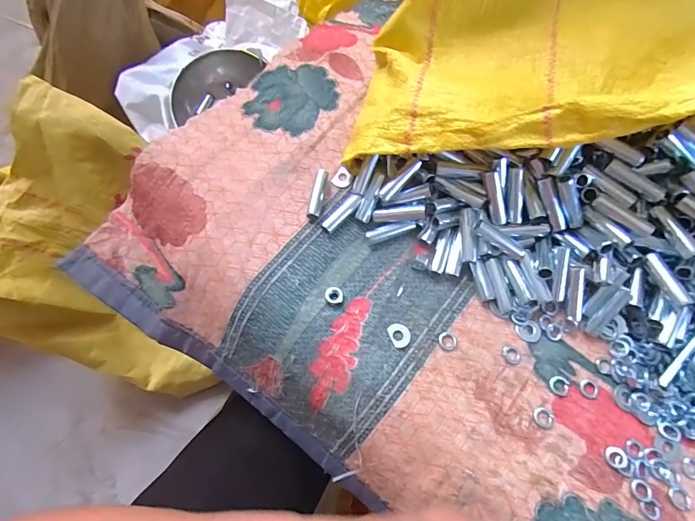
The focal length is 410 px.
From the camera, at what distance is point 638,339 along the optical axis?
0.307 meters

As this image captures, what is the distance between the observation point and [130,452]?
2.379ft

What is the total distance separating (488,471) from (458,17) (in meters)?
0.342

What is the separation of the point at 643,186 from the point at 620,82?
3.00 inches

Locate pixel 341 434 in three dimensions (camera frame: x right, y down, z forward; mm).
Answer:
(-5, 133, 311)

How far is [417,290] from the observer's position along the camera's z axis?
32.2 cm

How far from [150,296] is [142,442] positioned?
52.7cm

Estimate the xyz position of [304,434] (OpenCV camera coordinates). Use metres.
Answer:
(-0.035, 0.144, 0.335)

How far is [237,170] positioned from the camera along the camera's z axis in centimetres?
34.4

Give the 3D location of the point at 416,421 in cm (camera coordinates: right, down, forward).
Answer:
(4.9, 11.4, 28.5)

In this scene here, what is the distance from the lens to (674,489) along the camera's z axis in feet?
0.901

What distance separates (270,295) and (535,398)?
0.211m

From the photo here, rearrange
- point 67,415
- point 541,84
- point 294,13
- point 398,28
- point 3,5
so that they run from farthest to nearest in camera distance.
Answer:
point 3,5 > point 67,415 > point 294,13 > point 398,28 > point 541,84

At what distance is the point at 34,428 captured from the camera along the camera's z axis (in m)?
0.693

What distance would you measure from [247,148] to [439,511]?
11.99 inches

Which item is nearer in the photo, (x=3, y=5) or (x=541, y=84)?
(x=541, y=84)

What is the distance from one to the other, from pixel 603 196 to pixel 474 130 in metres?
0.117

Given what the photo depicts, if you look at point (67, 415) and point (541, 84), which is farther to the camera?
point (67, 415)

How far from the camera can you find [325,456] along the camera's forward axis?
1.094 feet

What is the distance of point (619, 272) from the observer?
0.300 m

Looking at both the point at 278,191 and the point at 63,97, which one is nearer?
the point at 278,191

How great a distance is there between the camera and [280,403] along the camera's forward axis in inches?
13.17

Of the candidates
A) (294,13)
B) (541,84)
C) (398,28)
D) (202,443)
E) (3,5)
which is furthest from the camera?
(3,5)
